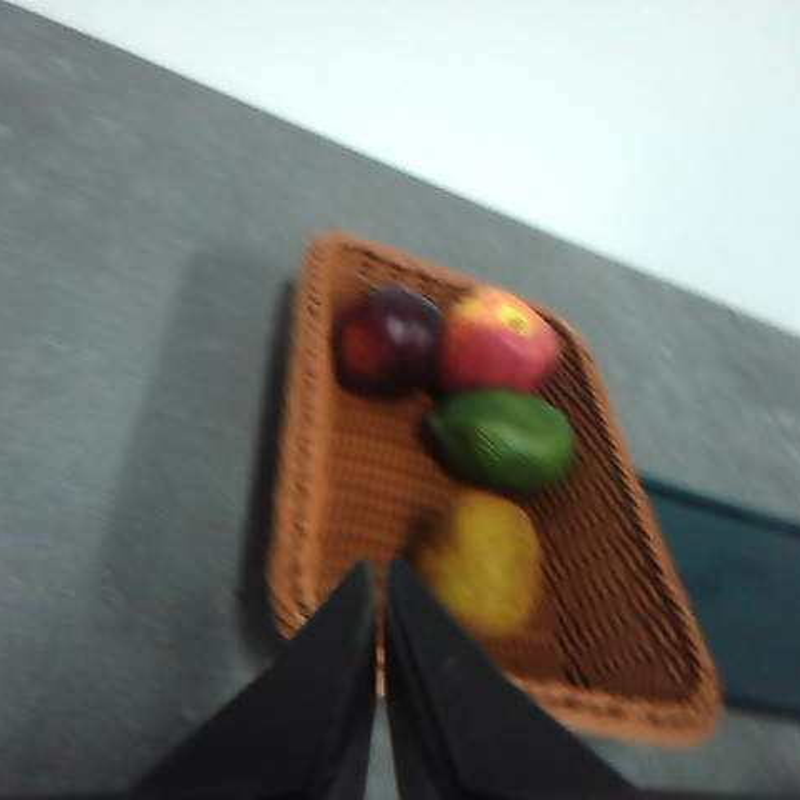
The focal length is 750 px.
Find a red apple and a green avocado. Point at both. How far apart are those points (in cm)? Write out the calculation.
Red apple: at (499, 345), depth ≈ 42.2 cm
Green avocado: at (504, 440), depth ≈ 39.2 cm
Gap across the image ≈ 5.2 cm
Depth gap = 42.2 − 39.2 = 3.0 cm
Straight-line distance = √(gap across the image² + depth gap²) = √(5.2² + 3.0²) = 6.0 cm
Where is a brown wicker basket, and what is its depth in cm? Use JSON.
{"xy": [610, 654], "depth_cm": 35.0}
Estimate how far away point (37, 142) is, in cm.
49.7
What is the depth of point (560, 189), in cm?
75.2
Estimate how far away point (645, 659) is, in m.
0.337
